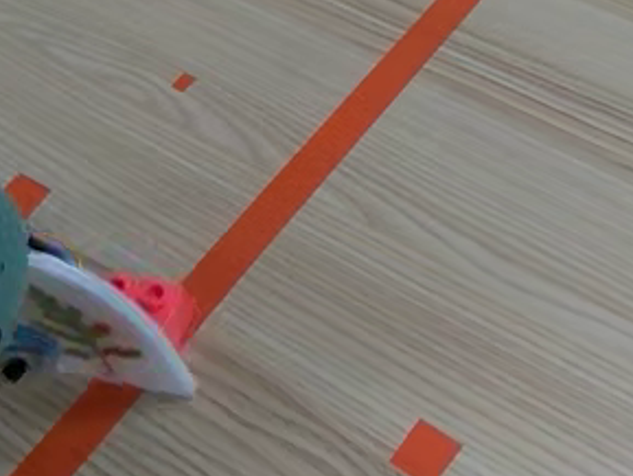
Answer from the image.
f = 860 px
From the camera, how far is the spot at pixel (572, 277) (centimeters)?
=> 34.3 centimeters
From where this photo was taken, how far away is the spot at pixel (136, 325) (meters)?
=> 0.304 meters
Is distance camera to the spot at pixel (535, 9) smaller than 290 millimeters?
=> No
